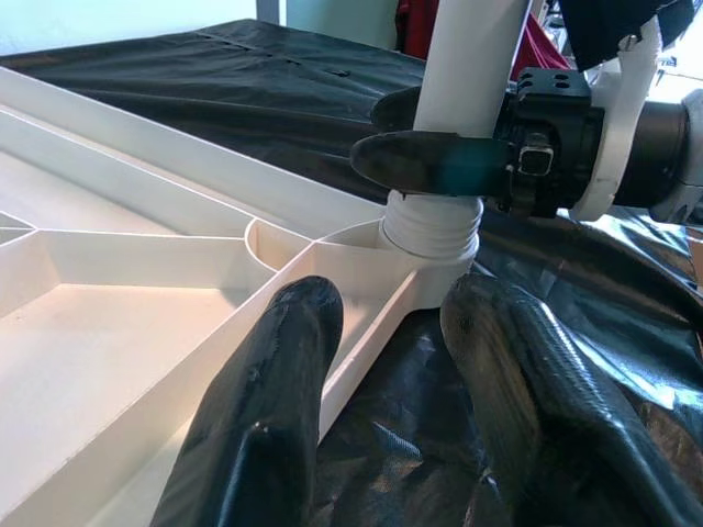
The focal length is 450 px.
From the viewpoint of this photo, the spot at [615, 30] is 156 millimeters away.
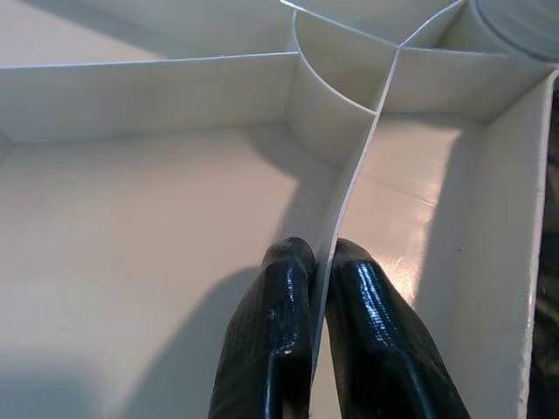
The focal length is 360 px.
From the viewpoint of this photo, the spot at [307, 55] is 137 millimeters away.
